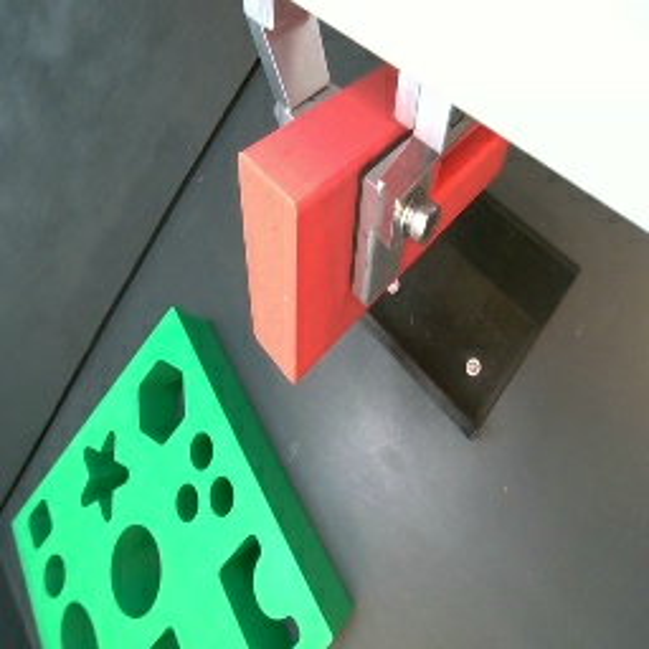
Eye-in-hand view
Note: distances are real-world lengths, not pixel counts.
- straight-line distance pixel (553, 455) to pixel (237, 49): 38.4 centimeters
- distance from pixel (386, 422) to pixel (234, 561): 14.2 centimeters
- pixel (417, 437)–pixel (439, 59) distance: 25.0 centimeters
